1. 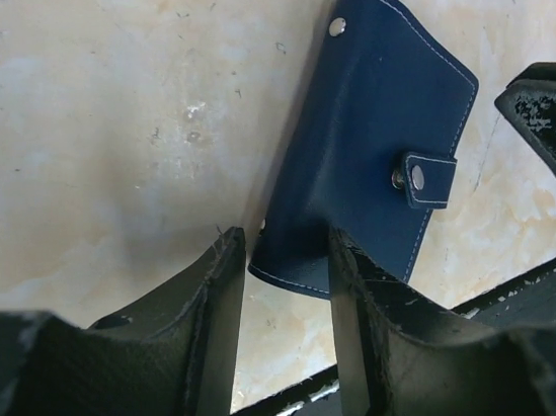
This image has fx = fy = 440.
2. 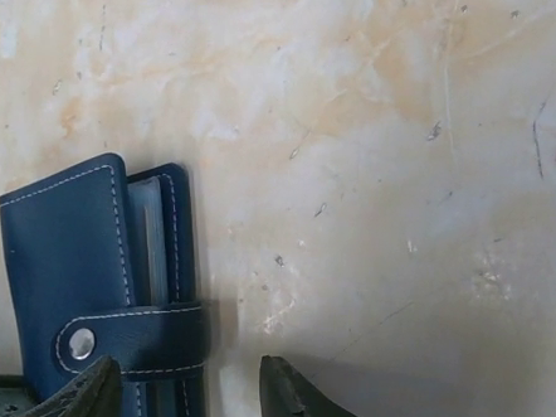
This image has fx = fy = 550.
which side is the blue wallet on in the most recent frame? left
